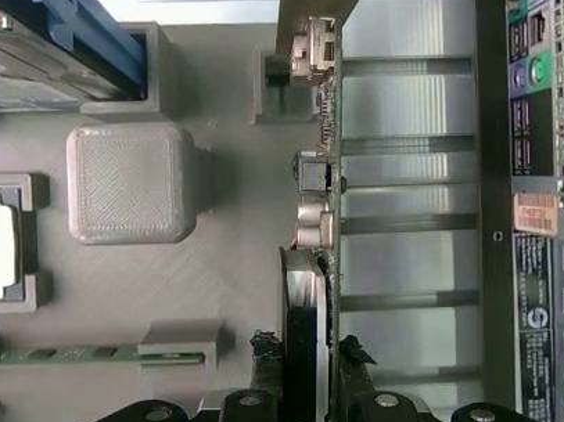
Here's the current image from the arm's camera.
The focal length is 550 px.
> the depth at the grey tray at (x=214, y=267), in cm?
Its depth is about 27.3 centimeters.
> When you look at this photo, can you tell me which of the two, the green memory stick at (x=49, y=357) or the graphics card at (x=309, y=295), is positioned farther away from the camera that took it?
The green memory stick, by depth.
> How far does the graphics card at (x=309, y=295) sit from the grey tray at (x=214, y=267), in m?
Approximately 0.139 meters.
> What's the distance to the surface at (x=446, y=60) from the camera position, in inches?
The surface at (x=446, y=60) sits about 10.8 inches away.
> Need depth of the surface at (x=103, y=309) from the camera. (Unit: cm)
It's about 27.0 centimeters away.
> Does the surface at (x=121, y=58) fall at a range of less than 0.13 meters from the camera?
no
